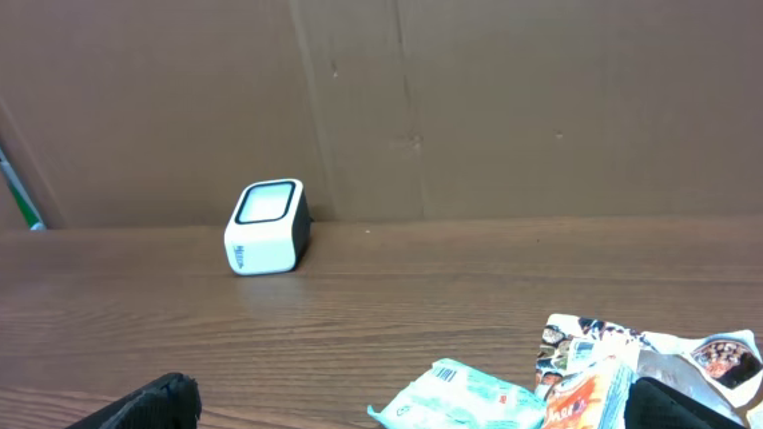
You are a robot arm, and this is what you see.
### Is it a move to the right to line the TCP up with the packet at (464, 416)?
yes

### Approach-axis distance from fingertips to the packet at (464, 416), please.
0.143 m

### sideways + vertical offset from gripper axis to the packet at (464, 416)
right: 0.029 m; down: 0.158 m

